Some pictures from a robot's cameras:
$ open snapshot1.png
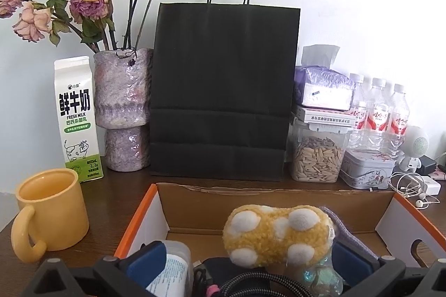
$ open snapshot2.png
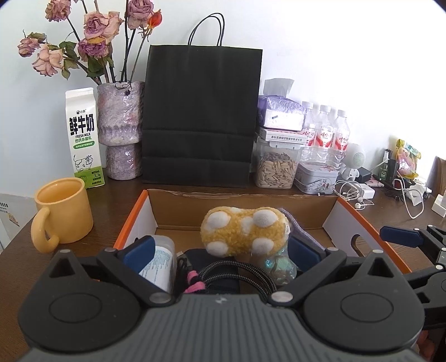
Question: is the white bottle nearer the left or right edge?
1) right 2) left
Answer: 1

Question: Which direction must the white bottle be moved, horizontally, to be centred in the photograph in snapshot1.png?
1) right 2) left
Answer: 2

